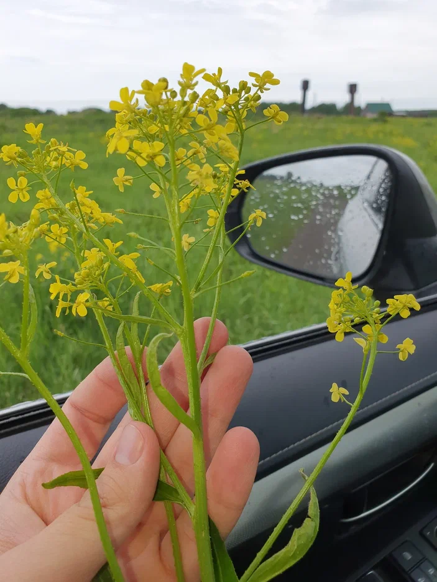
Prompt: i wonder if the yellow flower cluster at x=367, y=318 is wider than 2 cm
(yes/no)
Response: yes

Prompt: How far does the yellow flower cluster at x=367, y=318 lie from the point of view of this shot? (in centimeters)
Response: 30.5

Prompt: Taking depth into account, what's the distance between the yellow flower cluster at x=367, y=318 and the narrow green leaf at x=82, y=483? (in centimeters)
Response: 12.6

